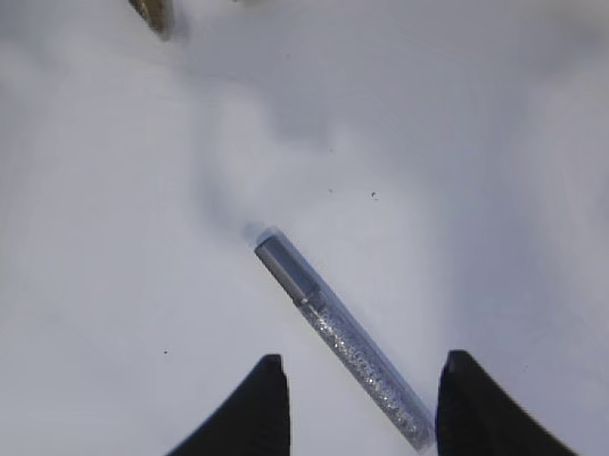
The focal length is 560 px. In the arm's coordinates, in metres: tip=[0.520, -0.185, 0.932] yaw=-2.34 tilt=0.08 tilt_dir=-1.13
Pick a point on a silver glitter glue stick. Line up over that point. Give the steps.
Silver glitter glue stick: pixel (343, 334)
Going straight down, the gripper lands at: (346, 204)
Gap right in the image ≈ -0.002 m
Gap up in the image ≈ -0.058 m
Image right, in the arm's axes = (cos(yaw), sin(yaw)) = (cos(-2.34), sin(-2.34)) = (-0.696, -0.718)
Image up, in the arm's axes = (-sin(yaw), cos(yaw)) = (0.718, -0.696)
Move = gap right · image right + gap up · image up = -0.002 · (-0.696, -0.718) + (-0.058) · (0.718, -0.696) = (-0.040, 0.042) m
Goal = tip + move = (0.520, -0.185) + (-0.040, 0.042) = (0.480, -0.143) m
Length of the move = √((-0.040)² + 0.042²) = 0.058 m
Already lined up (within 0.02 m)? 0.058 ≥ 0.02, so no
